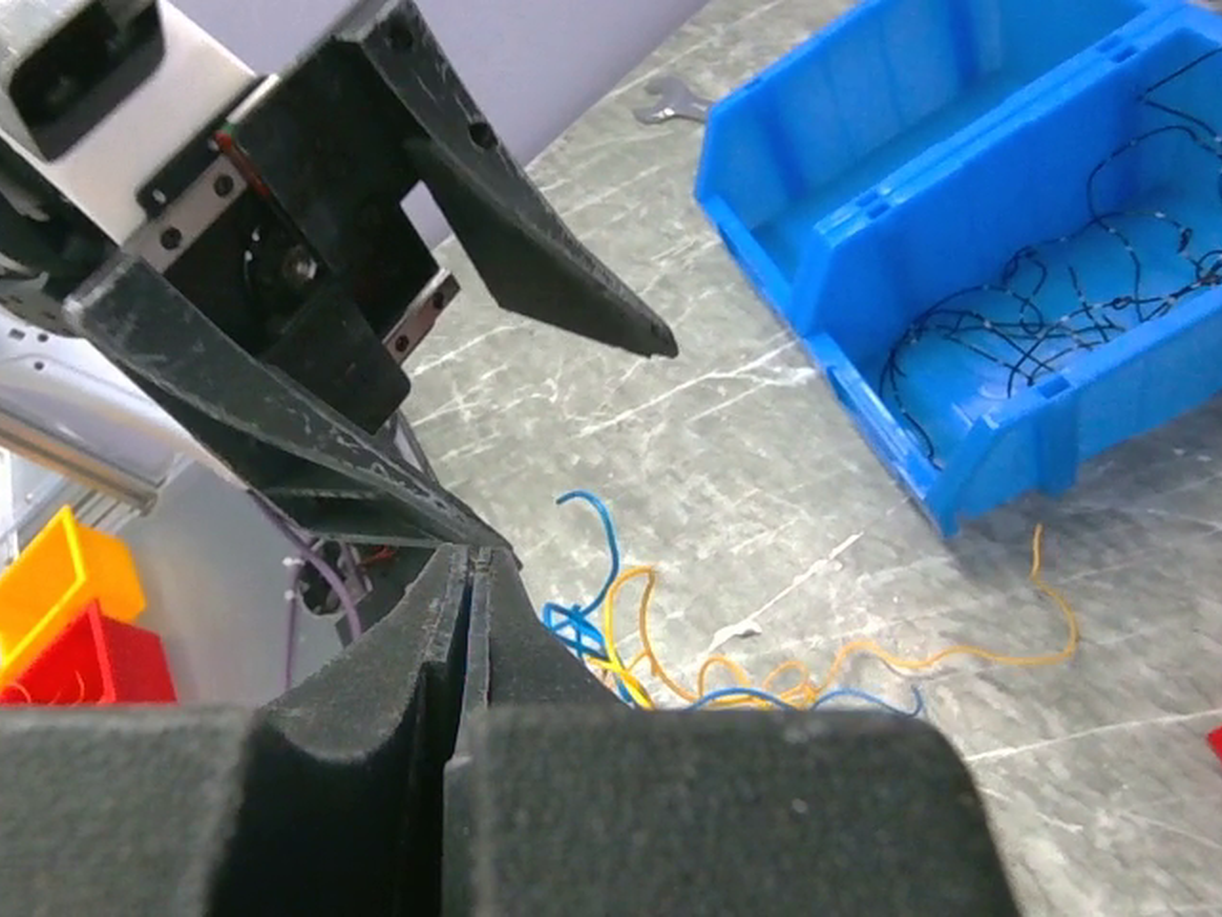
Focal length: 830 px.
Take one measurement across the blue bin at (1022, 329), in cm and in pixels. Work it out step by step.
Actual size ≈ 18.1 cm
Edge pixels: (992, 113), (1172, 415)
Apparent size = √((1172 - 992)² + (415 - 113)²) = 352 px
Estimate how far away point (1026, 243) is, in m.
0.493
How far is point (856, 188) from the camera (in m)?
0.601
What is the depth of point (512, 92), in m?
0.808
